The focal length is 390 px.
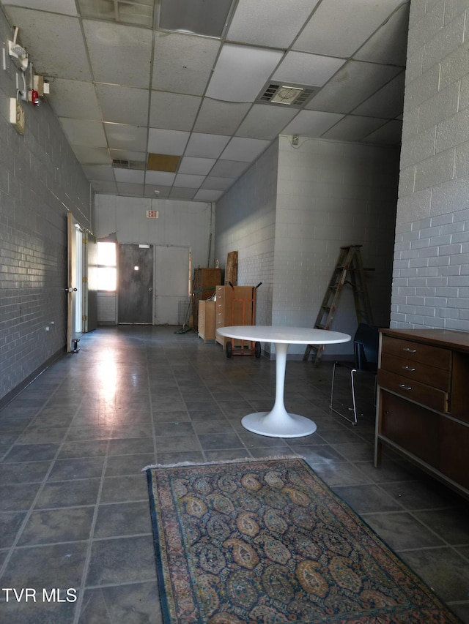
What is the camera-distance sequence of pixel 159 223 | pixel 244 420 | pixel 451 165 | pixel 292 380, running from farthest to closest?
pixel 159 223 > pixel 292 380 > pixel 244 420 > pixel 451 165

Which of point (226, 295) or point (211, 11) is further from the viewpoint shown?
point (226, 295)

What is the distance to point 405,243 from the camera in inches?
116

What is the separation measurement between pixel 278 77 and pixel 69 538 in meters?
4.54

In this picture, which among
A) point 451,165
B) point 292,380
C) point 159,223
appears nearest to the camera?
point 451,165

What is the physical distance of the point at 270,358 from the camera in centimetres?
613

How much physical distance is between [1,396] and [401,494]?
3.15 meters

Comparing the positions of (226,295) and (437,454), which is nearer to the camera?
(437,454)

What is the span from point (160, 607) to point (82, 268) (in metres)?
7.40

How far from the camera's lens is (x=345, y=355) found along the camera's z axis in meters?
6.22

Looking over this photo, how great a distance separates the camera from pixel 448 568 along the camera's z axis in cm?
156

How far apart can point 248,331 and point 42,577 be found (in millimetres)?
2082

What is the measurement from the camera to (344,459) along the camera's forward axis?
2.58 m

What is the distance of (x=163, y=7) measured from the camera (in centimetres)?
320

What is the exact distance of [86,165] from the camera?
7.60 m

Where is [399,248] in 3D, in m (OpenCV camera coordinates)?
(1.28, -0.49, 3.01)

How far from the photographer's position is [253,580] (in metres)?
1.46

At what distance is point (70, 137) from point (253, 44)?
3695mm

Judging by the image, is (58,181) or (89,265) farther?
(89,265)

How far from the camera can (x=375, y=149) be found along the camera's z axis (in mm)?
6125

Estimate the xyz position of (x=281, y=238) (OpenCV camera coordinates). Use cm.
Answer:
(72, -113, 596)

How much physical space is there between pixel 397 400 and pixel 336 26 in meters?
3.26

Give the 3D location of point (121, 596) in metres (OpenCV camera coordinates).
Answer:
(-0.40, 1.00, 1.37)
